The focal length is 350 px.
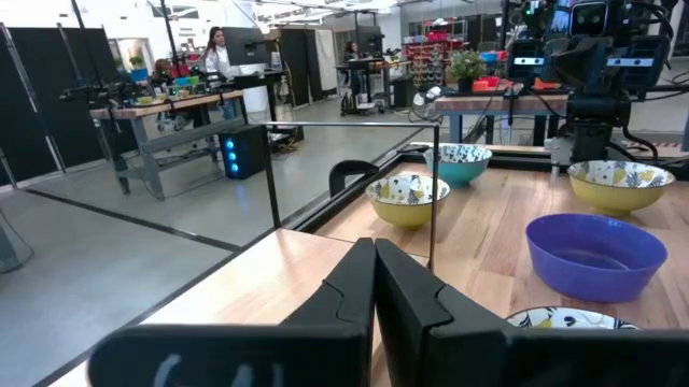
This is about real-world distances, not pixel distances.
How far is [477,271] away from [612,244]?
150mm

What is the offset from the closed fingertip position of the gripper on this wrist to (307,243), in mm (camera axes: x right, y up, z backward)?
(-56, -35, -293)

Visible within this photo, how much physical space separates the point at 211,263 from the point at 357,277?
226.3cm

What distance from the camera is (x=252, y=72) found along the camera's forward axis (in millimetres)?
3978

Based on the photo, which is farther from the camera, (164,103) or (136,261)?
(164,103)

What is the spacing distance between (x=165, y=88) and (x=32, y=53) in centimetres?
167.9

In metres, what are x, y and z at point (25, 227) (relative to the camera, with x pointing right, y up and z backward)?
(-2.736, -0.259, -2.933)

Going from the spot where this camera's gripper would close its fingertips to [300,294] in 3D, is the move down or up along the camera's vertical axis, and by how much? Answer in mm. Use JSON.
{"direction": "down", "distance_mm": 69}

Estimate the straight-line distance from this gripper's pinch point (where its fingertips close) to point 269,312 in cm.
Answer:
21.6

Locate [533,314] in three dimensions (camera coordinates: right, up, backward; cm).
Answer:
(13.7, -8.6, -25.4)

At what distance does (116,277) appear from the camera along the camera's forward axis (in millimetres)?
2069

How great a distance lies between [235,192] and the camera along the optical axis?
130.31 inches

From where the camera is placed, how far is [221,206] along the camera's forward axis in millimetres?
3009

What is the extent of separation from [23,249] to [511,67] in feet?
11.03

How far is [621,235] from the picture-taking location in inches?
14.81

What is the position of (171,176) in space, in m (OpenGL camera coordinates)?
(-1.993, 0.229, -3.945)

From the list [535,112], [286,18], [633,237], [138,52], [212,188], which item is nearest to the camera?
[633,237]

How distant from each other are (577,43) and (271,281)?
1.695 ft

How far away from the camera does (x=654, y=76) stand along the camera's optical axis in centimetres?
43.3

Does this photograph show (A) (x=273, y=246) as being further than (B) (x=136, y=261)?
No

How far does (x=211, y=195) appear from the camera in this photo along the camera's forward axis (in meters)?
3.29

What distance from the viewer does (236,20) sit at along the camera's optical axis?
14.515 ft

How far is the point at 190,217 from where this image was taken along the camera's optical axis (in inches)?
111.35

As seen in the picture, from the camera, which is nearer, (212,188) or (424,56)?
(212,188)

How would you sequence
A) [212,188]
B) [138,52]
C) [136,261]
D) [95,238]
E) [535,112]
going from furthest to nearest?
1. [138,52]
2. [212,188]
3. [95,238]
4. [136,261]
5. [535,112]

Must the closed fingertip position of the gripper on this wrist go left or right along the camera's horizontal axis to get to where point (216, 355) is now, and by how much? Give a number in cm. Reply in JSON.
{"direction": "left", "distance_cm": 2.3}

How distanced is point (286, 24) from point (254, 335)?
205.06 inches
